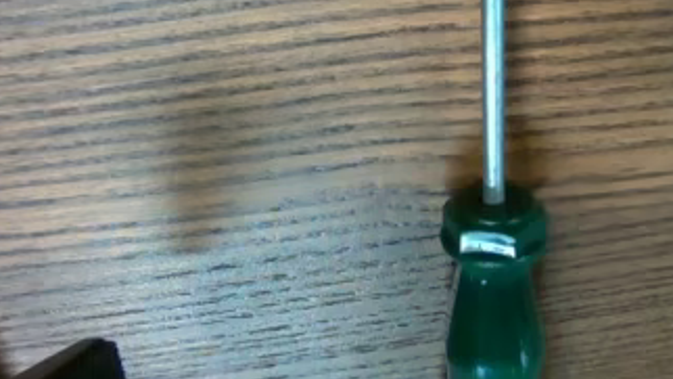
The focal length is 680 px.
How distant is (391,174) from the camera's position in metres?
0.107

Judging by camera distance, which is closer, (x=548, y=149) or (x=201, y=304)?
(x=548, y=149)

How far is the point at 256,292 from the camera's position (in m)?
0.121

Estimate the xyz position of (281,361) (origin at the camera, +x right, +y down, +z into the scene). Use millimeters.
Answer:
(-9, 31, 128)

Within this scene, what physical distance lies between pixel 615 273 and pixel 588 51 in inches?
1.60

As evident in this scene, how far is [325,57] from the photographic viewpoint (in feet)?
0.323

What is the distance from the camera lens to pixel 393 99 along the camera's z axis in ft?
0.329

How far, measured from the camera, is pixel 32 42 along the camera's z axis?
0.102 meters

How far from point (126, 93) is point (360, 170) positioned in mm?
36

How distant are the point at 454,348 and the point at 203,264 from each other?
44 mm

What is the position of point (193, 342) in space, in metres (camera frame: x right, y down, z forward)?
(-0.024, 0.027, 0.128)

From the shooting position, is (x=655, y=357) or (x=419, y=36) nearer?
(x=419, y=36)

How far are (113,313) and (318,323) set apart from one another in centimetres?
3.5

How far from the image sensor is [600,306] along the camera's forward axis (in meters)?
0.115

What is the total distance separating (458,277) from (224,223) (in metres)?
0.039

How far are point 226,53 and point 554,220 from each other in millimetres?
57

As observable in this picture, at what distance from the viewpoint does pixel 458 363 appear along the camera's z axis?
10.7 cm

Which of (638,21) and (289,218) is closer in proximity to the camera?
(638,21)

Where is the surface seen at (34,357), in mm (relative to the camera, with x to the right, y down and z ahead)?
(-53, 29, 133)

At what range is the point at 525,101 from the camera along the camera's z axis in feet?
0.321

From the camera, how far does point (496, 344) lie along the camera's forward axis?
0.102 m
